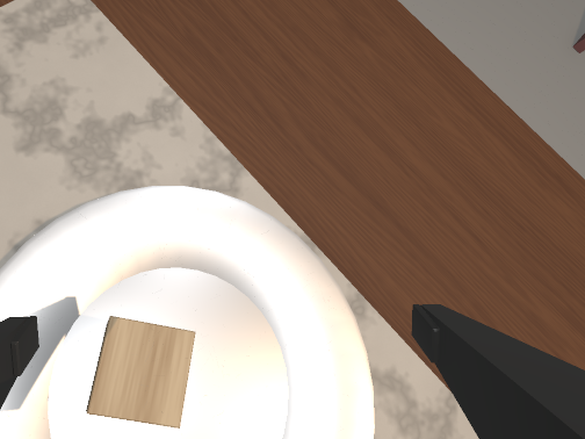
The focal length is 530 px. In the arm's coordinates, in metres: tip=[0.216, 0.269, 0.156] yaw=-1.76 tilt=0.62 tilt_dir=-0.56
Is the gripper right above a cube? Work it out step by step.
Cube: pixel (142, 373)
Where the gripper would land if it went straight down: (155, 355)
Gap right in the picture ≈ -0.007 m
Gap up in the picture ≈ -0.008 m
Picture right, in the arm's axes = (cos(yaw), sin(yaw)) = (cos(-1.76), sin(-1.76)) = (-0.188, -0.982)
Picture up, in the arm's axes = (-sin(yaw), cos(yaw)) = (0.982, -0.188)
Move = gap right × picture right + gap up × picture up = -0.007 × (-0.188, -0.982) + (-0.008) × (0.982, -0.188) = (-0.007, 0.008) m
Goal = tip + move = (0.216, 0.269) + (-0.007, 0.008) = (0.209, 0.277) m
Length of the move = √((-0.007)² + 0.008²) = 0.011 m
Lined up (within 0.02 m)? 0.011 < 0.02, so yes
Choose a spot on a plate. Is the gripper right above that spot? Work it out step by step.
Plate: pixel (207, 281)
Where the gripper would land if it went straight down: (155, 355)
Gap right in the picture ≈ 0.039 m
Gap up in the picture ≈ 0.046 m
Picture right, in the arm's axes = (cos(yaw), sin(yaw)) = (cos(-1.76), sin(-1.76)) = (-0.188, -0.982)
Picture up, in the arm's axes = (-sin(yaw), cos(yaw)) = (0.982, -0.188)
Move = gap right × picture right + gap up × picture up = 0.039 × (-0.188, -0.982) + 0.046 × (0.982, -0.188) = (0.038, -0.047) m
Goal = tip + move = (0.216, 0.269) + (0.038, -0.047) = (0.254, 0.222) m
Length of the move = √(0.038² + (-0.047)²) = 0.060 m
Lined up (within 0.02 m)? 0.060 ≥ 0.02, so no
